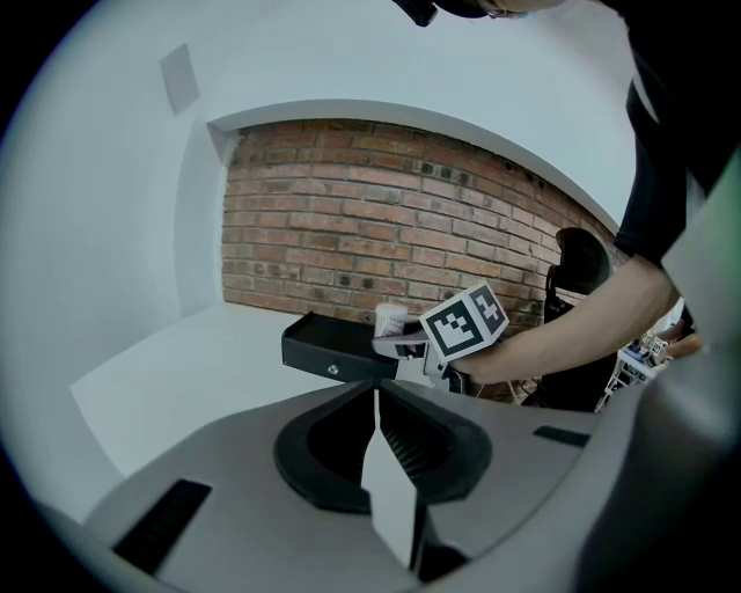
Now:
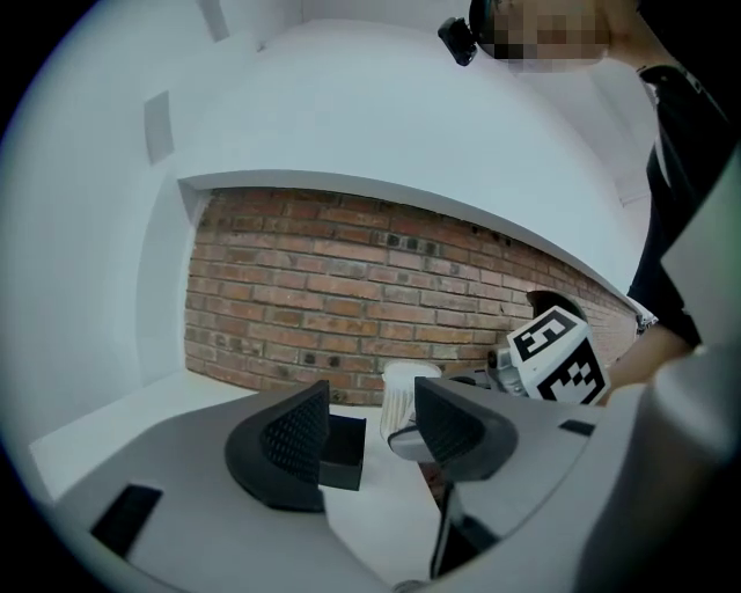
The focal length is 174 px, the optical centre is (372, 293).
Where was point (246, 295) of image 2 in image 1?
[282, 223]
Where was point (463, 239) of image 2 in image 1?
[497, 173]
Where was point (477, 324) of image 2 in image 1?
[506, 260]
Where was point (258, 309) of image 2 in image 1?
[295, 235]
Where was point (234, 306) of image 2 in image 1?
[271, 234]
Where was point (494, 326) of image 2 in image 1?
[522, 265]
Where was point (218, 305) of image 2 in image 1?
[255, 235]
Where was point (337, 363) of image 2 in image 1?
[370, 284]
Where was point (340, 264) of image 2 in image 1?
[375, 190]
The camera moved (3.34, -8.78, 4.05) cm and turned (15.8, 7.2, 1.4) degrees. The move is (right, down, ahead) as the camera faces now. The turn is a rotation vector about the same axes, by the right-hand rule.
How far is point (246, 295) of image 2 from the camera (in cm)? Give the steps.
Same point in image 1: (282, 223)
Lens distortion: too large to triangulate
Depth ~ 49.3 cm
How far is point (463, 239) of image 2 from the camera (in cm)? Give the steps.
Same point in image 1: (497, 173)
Lens distortion: too large to triangulate
Depth ~ 59.9 cm
